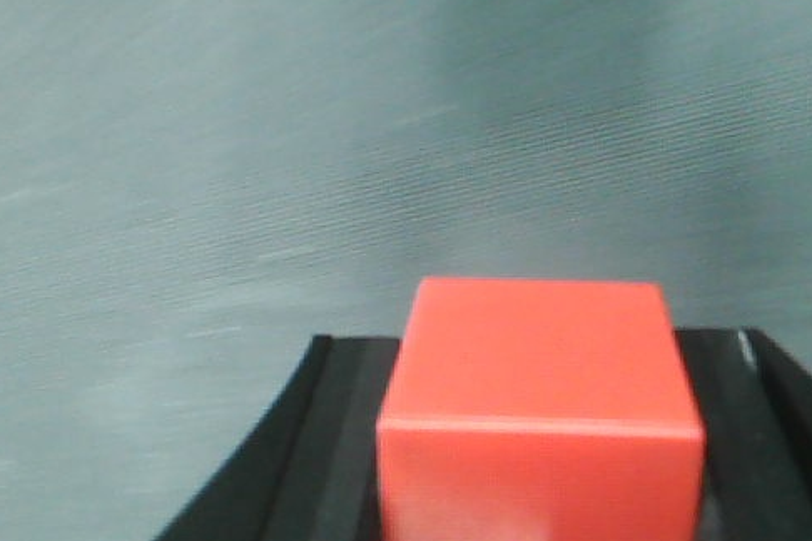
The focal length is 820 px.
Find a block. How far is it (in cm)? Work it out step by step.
Location: (543, 433)
Endpoints: (378, 435), (704, 435)
Size in the image = 704 - 378 = 326 px
Actual size ~ 3.2 cm
Distance from the camera = focal length * actual size / size in the image = 820 * 3.2 / 326 = 8.0 cm
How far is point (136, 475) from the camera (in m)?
0.208
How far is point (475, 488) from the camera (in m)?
0.084
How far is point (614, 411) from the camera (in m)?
0.083
